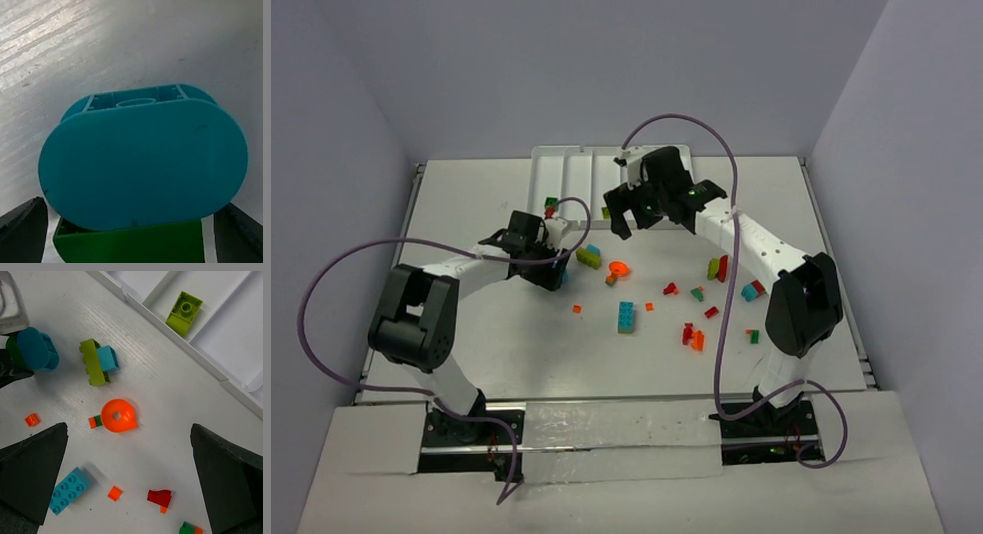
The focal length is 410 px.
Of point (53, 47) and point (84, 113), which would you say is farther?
point (53, 47)

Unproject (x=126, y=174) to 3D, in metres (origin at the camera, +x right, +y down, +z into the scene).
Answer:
(-0.001, 0.012, 0.118)

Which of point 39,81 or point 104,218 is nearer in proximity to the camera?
point 104,218

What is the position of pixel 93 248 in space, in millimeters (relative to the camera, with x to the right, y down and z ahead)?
(-12, 37, 126)

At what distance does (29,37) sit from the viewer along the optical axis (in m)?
0.144

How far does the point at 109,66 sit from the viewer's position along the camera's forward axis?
0.146m

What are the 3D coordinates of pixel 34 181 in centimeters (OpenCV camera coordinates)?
(-3.7, 1.9, 15.7)

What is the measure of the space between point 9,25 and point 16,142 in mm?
42

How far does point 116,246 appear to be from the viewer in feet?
0.412

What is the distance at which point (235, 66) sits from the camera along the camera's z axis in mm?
146

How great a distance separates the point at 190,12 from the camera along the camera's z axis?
141mm

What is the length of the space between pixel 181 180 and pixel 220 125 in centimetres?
1.9

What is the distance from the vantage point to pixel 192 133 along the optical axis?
11.5 centimetres

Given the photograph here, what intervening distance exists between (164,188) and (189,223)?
0.58 inches

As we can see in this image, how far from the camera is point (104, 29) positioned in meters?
0.143

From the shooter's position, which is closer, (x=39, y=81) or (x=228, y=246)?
(x=228, y=246)

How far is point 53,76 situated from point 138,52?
0.102 ft

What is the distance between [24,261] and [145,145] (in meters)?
0.050

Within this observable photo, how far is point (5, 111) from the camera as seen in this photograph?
15.0 cm

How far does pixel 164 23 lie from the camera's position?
0.466 feet
